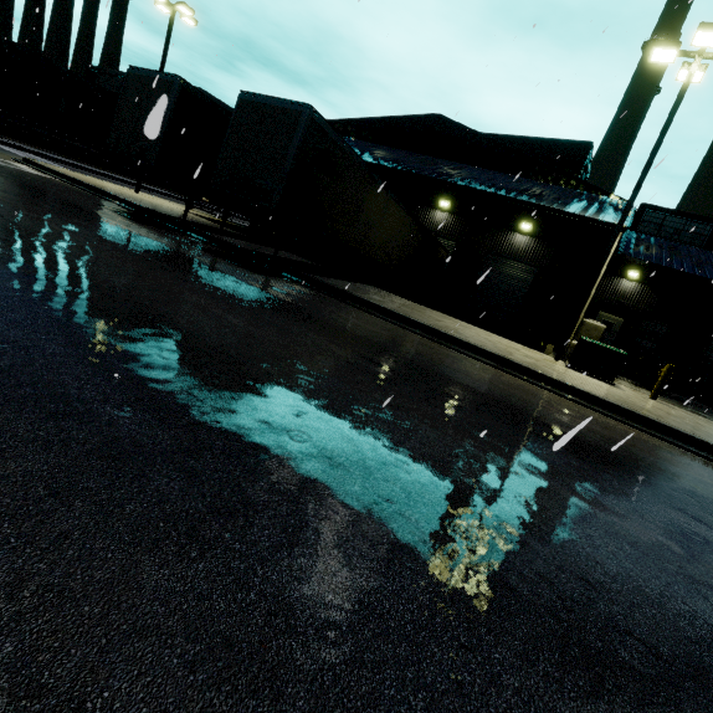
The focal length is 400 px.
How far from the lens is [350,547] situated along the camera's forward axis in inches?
92.2

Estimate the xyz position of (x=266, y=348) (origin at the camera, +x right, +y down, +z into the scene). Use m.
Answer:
(-1.16, -0.11, 5.26)

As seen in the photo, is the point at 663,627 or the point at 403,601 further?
the point at 663,627

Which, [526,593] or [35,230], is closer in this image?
[526,593]

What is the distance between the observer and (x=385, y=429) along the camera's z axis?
160 inches

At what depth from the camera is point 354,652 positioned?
175 centimetres

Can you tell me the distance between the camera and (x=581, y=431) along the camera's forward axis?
657cm

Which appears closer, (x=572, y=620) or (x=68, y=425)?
(x=572, y=620)

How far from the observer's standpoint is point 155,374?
358cm

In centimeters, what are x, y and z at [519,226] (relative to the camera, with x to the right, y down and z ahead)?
(930, -737, 2194)

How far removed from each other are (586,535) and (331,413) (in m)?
2.50

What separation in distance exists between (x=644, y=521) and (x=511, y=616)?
2.74 meters

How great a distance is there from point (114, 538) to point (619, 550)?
3.67 m

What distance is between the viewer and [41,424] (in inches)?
98.4

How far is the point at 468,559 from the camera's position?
8.43 ft

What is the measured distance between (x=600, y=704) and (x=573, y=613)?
0.56 metres

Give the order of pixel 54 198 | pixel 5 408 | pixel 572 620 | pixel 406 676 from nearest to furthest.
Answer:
pixel 406 676
pixel 572 620
pixel 5 408
pixel 54 198

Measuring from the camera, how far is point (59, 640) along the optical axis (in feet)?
4.82

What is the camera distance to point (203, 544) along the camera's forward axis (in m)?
2.04

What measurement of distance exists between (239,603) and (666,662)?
2438 mm

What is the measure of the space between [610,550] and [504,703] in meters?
2.07

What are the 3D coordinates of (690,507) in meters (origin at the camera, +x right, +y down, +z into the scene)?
(4.15, 1.87, 4.82)

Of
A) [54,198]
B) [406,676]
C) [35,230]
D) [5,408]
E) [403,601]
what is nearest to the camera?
[406,676]
